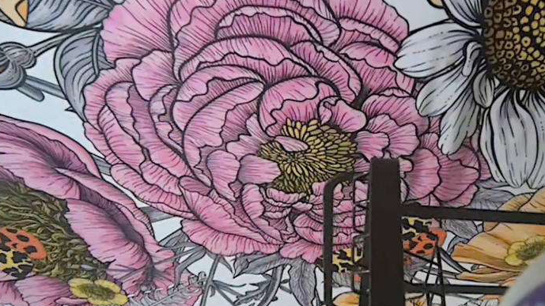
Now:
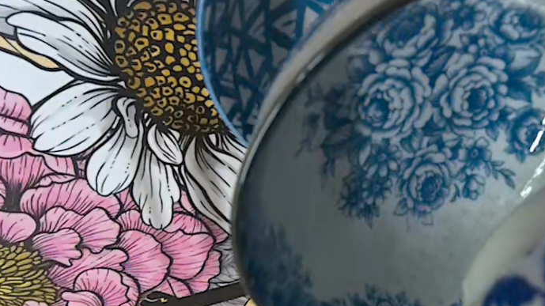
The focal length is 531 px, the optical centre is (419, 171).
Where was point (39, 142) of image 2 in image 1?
[399, 61]
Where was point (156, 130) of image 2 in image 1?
[484, 75]
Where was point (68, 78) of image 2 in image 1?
[444, 16]
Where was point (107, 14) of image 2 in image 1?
out of view
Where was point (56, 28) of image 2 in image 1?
out of view
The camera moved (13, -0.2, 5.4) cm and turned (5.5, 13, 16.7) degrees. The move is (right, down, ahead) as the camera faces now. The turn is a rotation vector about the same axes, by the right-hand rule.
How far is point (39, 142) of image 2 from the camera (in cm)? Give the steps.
In image 1: (399, 61)
Lens distortion: small, but non-square pixels can throw off triangulation
Depth by eye ~ 36.1 cm
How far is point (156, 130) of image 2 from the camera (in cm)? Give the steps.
In image 1: (484, 75)
Lens distortion: small, but non-square pixels can throw off triangulation
Depth by eye ~ 39.0 cm
